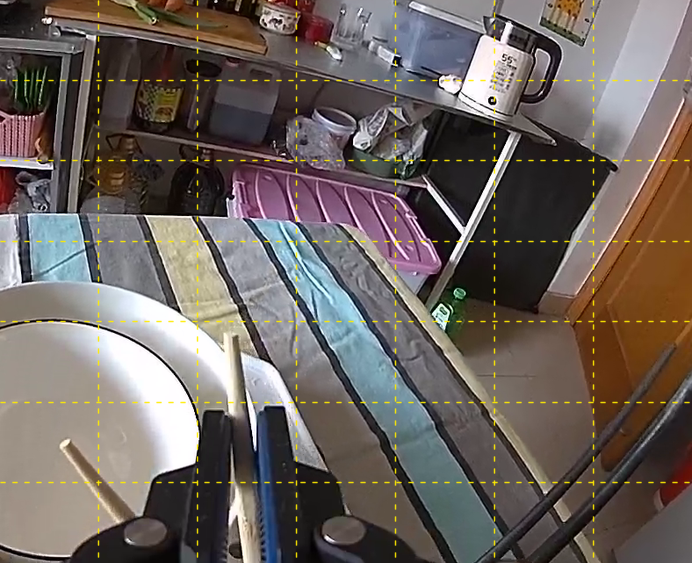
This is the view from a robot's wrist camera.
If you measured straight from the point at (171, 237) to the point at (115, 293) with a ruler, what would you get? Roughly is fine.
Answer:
about 0.19 m
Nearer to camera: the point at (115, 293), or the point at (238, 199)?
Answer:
the point at (115, 293)
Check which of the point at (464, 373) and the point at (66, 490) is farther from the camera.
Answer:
the point at (464, 373)
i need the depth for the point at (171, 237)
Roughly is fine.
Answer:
about 0.43 m
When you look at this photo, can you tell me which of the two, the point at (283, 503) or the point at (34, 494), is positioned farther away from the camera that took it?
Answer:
the point at (34, 494)
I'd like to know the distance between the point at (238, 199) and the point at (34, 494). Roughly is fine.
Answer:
about 1.18 m
